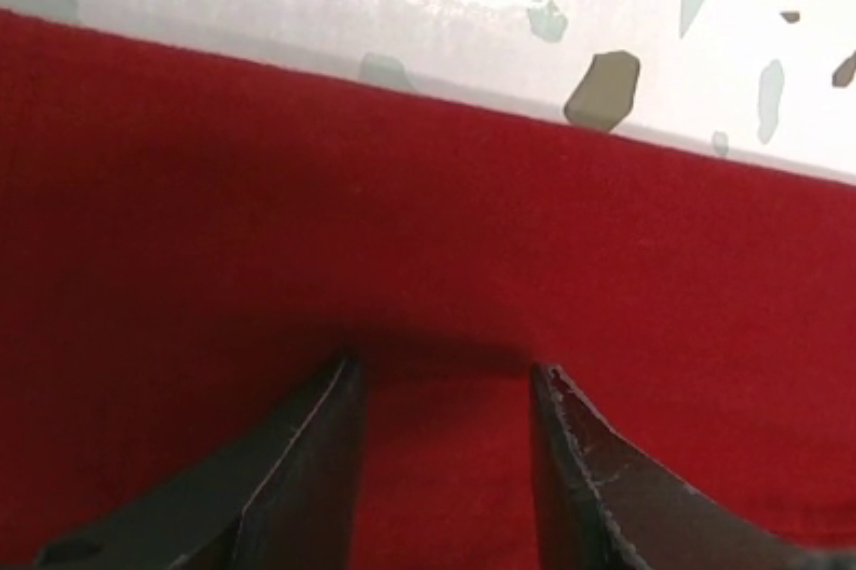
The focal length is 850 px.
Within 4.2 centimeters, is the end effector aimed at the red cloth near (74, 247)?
Nope.
